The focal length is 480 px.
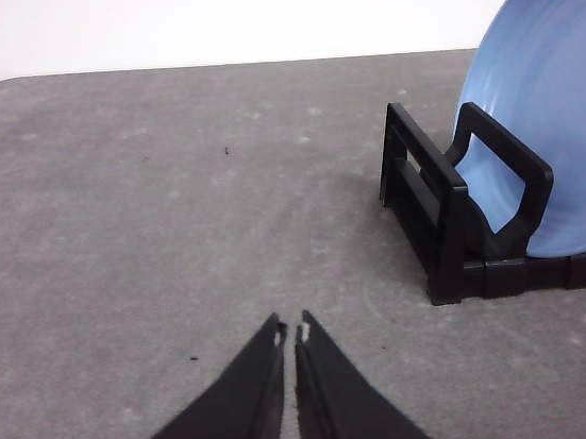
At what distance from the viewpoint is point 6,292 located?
1.026 ft

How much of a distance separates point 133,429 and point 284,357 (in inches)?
6.34

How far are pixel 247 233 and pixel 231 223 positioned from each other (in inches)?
0.71

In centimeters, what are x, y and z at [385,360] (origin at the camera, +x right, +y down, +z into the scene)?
(4.8, 7.4, 25.5)

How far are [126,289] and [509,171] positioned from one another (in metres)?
0.270

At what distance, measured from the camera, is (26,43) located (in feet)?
2.203

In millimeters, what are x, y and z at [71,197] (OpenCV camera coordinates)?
(-186, -19, 407)

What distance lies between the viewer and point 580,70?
305 millimetres

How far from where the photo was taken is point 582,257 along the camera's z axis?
27.8cm

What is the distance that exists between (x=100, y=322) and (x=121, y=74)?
49.4 centimetres

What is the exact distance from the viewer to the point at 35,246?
1.159ft

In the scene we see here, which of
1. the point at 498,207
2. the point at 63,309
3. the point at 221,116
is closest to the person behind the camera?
the point at 63,309

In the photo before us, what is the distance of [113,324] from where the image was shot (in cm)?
28.5

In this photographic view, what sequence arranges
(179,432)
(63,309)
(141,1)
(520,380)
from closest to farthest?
(179,432) → (520,380) → (63,309) → (141,1)

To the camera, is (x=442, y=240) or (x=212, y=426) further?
(x=442, y=240)

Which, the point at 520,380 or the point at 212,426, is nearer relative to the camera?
the point at 212,426

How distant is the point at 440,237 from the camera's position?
0.265m

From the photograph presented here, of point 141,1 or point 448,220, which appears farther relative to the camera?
point 141,1

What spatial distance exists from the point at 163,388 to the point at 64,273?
128mm

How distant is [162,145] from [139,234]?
15.4cm

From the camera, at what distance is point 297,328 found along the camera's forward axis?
0.113 metres

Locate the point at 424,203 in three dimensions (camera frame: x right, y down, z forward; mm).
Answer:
(82, -10, 299)

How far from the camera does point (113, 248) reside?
34.7 cm
